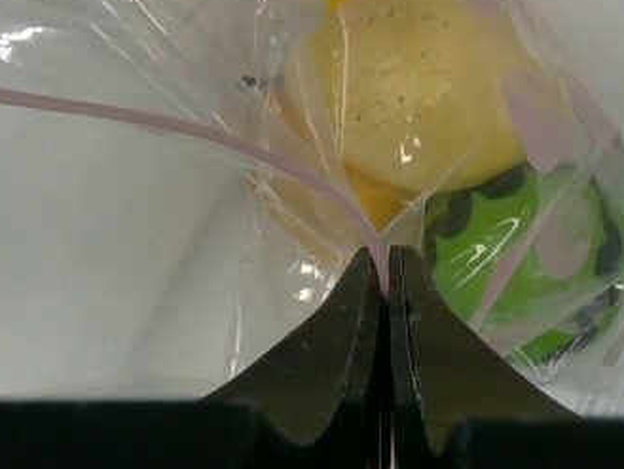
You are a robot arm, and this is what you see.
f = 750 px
> From the camera, how far is the point at 173,249 (centimetres)?
35.2
> From the camera, how far is the point at 188,158 (centimetres)?
35.7
> From the camera, how far is the point at 8,200 (centimetres)?
36.5
> From the camera, how far is the point at 82,280 (centimetres)?
35.6
